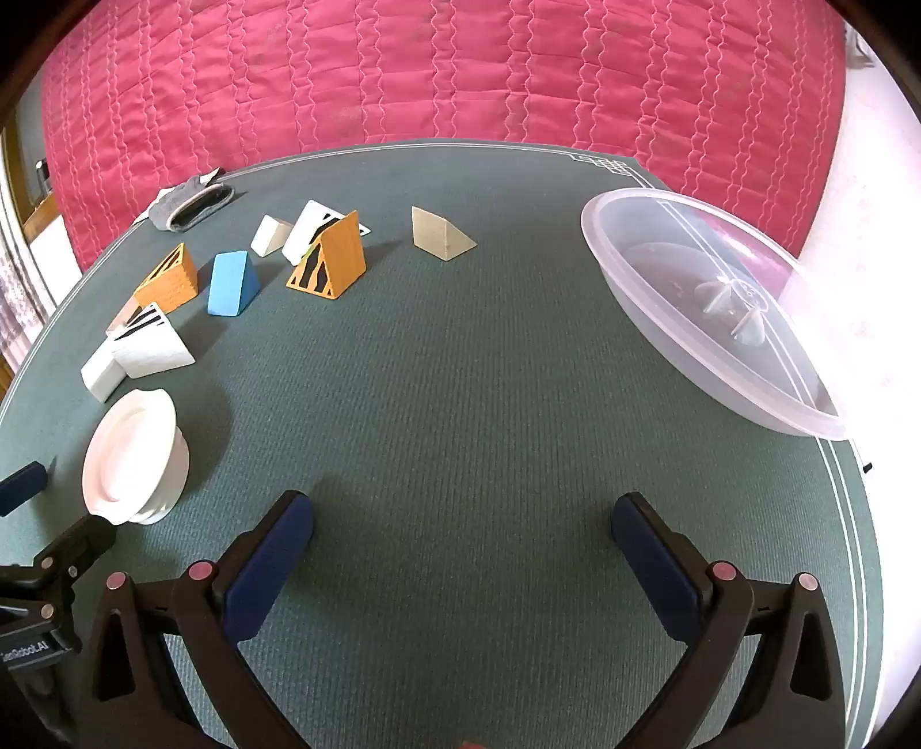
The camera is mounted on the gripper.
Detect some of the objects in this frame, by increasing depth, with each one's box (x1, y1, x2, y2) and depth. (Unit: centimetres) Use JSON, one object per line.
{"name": "orange triangular block", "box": [287, 211, 366, 299], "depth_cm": 16.3}
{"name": "blue block", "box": [207, 251, 260, 316], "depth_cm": 16.8}
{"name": "clear plastic lid", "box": [582, 188, 846, 439], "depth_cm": 18.3}
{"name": "beige wooden triangular block", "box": [412, 206, 477, 261], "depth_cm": 19.2}
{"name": "small white block", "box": [250, 215, 294, 257], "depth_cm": 20.5}

